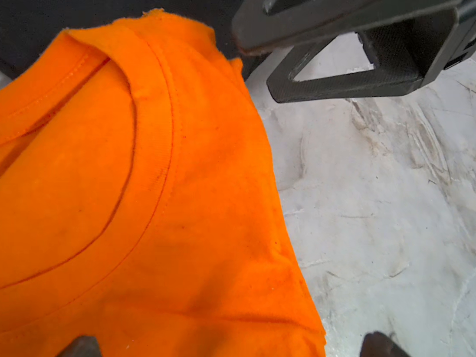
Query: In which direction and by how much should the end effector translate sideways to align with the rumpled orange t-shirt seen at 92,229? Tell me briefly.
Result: From here, 61 millimetres left.
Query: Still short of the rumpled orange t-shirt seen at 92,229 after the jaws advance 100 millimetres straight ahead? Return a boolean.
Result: False
